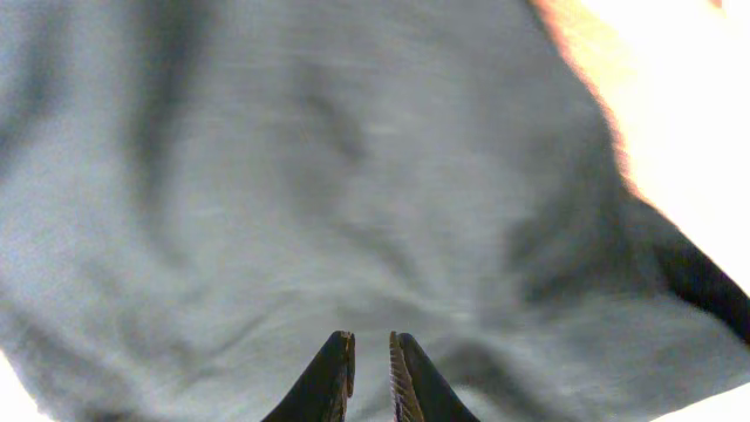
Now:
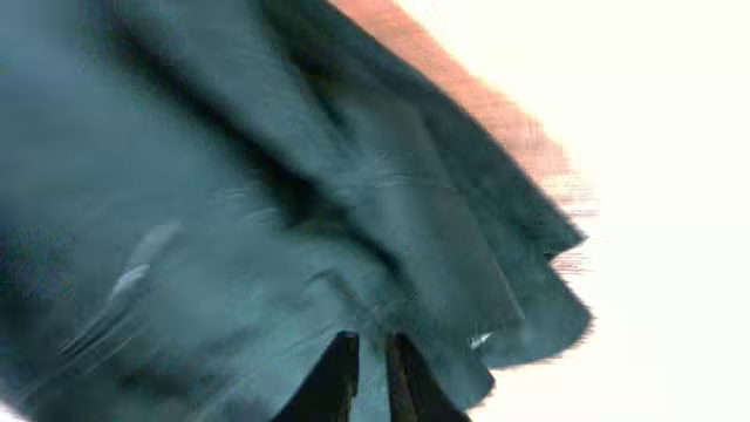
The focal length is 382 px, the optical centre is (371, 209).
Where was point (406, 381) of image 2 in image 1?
on the gripper
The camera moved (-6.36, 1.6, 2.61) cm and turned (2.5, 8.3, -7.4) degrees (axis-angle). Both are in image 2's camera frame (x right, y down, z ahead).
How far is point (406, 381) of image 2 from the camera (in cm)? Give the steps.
Match in image 1: it moves with the camera, so can't triangulate
Depth ≈ 6.7 cm
